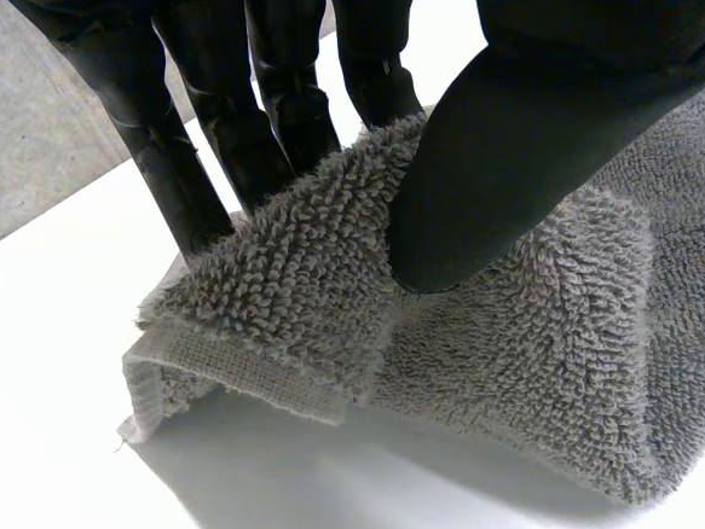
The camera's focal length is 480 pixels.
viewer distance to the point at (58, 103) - 24.2 inches
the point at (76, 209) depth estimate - 22.6 inches
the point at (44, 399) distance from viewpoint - 12.4 inches
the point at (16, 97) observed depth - 22.9 inches
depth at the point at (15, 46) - 22.5 inches
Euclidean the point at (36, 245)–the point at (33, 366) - 9.0 inches
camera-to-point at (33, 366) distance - 13.6 inches
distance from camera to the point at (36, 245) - 20.5 inches
